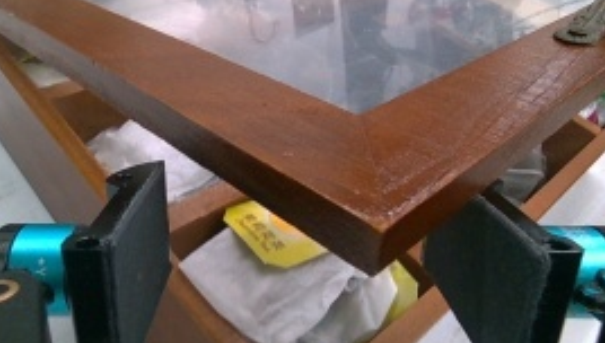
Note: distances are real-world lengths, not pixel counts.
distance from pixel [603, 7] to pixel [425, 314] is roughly 0.098 m
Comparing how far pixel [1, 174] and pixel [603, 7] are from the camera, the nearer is pixel [603, 7].
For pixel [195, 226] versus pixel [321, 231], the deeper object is pixel [195, 226].
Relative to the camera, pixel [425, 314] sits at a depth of 0.130 m.
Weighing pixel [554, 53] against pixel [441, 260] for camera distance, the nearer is pixel [441, 260].
